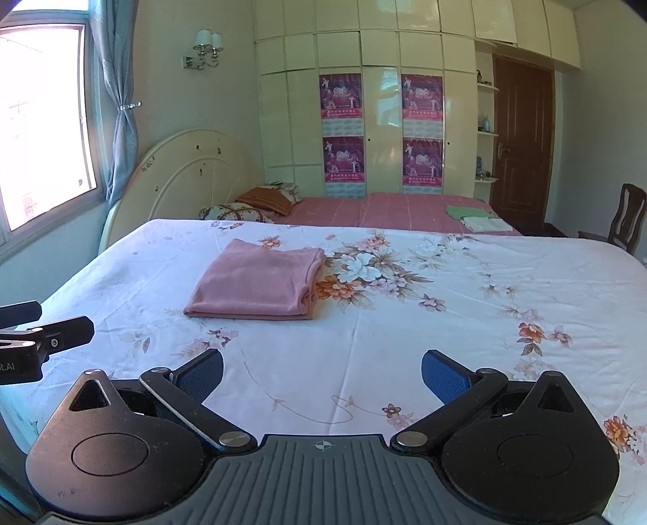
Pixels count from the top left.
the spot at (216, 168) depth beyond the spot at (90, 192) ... 0.86 m
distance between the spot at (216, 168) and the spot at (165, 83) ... 0.71 m
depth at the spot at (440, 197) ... 2.11 m
